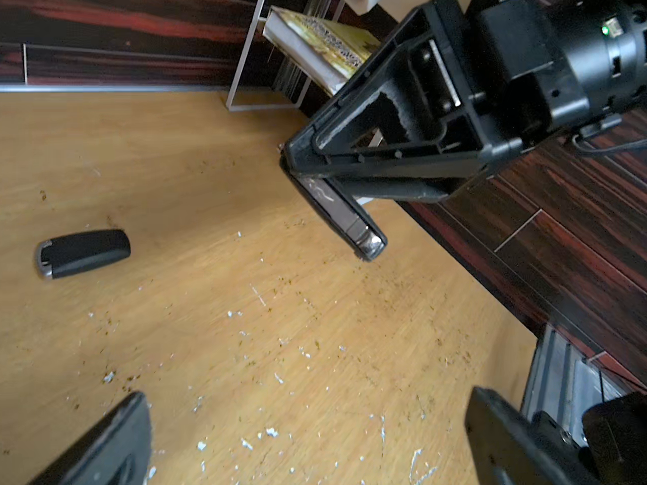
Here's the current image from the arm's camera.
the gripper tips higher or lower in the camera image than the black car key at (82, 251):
lower
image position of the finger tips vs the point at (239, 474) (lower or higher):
higher
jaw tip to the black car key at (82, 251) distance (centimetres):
31.0
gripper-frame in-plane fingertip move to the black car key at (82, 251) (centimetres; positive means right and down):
-21.1, 8.7
